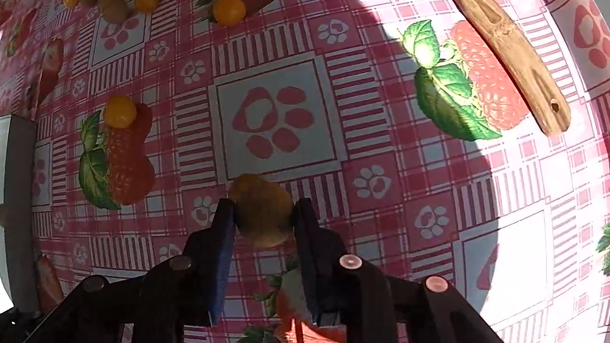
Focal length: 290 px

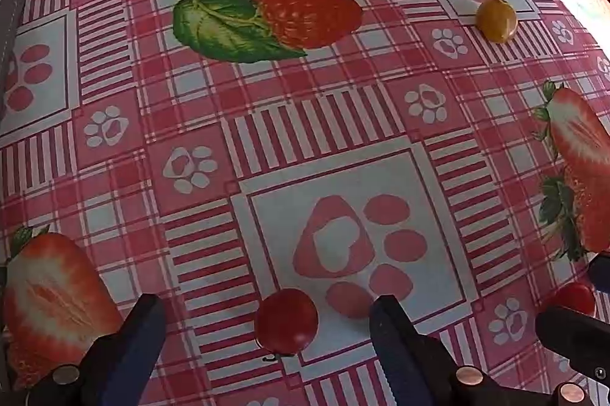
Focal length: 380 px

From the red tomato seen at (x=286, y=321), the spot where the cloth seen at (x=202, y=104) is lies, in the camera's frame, 0.030 metres to the left, 0.072 metres up and 0.033 metres forward.
